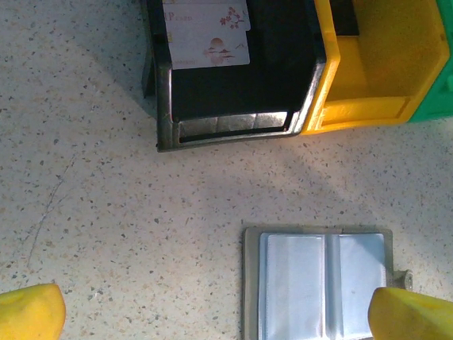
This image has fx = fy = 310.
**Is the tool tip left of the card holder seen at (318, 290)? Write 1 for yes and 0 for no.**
1

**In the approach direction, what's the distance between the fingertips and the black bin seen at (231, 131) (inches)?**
~6.5 inches

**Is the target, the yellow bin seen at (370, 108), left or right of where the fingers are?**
right

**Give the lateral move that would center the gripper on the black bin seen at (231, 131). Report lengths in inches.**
right by 0.4 inches

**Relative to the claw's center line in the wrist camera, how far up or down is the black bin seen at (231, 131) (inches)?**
up by 0.2 inches

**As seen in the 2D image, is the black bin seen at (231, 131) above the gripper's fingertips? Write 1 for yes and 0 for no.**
1

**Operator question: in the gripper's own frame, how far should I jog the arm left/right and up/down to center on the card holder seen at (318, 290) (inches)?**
right by 3.6 inches; down by 5.1 inches

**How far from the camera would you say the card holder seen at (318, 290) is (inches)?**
~10.7 inches

